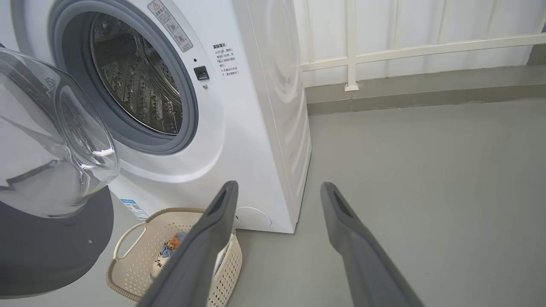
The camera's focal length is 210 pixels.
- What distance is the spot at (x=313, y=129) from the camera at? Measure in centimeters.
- about 101.8 cm
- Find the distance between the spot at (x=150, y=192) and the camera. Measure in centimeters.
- about 60.5 cm
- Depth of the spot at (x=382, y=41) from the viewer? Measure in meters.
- about 0.990 m
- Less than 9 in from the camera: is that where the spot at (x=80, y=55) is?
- no
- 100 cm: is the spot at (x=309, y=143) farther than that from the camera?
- no
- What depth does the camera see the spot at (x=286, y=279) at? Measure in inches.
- about 19.3 in
